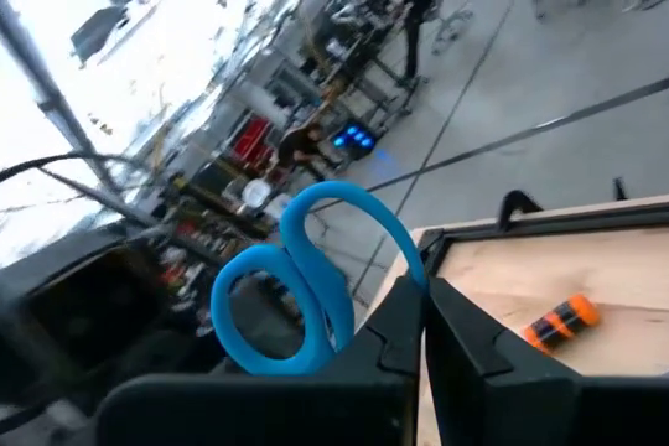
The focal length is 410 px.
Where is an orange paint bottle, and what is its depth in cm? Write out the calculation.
Position in the image: (560, 322)
Opposite edges: (552, 310), (571, 339)
Apparent size = √((571 - 552)² + (339 - 310)²) = 35 px
Real size ≈ 3.5 cm
Depth = focal length × real size / apparent size = 410 × 3.5 / 35 = 41.0 cm
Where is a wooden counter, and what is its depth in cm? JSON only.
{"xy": [657, 266], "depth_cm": 41.1}
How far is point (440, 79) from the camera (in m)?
4.599
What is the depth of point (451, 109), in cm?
381.0
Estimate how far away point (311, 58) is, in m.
4.609
